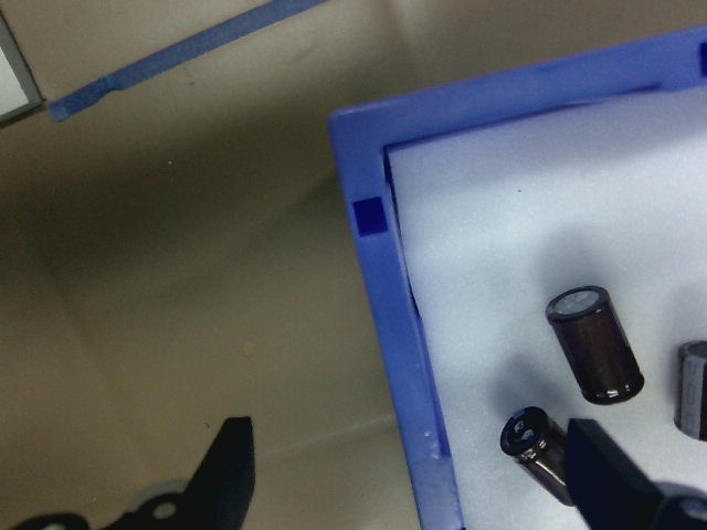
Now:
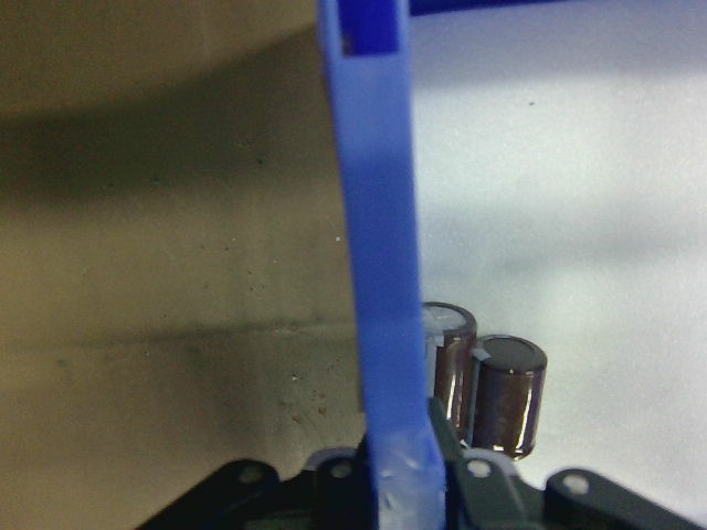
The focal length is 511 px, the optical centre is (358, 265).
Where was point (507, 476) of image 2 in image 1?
on the gripper
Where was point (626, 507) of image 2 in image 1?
on the gripper
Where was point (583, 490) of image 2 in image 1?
on the gripper
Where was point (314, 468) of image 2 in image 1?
on the gripper
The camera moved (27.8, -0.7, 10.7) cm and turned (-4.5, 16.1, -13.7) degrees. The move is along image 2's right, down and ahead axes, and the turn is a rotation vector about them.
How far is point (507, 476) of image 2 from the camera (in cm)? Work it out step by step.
Match in image 1: it moves with the camera, so can't triangulate
Estimated depth ≈ 11.0 cm
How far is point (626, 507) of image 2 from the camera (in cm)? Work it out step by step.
Match in image 1: it moves with the camera, so can't triangulate
Estimated depth ≈ 9.9 cm
